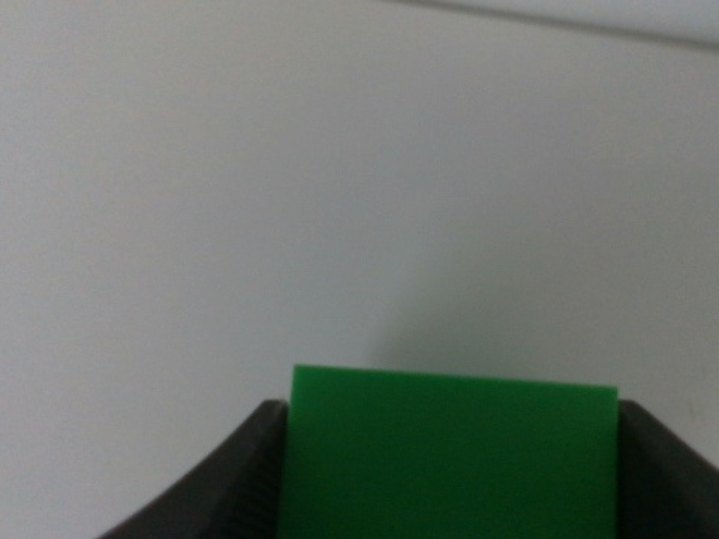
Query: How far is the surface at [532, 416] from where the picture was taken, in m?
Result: about 0.102m
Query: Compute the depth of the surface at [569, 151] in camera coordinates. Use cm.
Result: about 17.0cm
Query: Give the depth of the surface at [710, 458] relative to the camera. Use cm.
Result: about 15.5cm
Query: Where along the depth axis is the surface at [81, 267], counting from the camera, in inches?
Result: about 7.3in
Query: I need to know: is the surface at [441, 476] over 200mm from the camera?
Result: nope
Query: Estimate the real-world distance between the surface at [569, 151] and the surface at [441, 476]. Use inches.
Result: about 4.0in
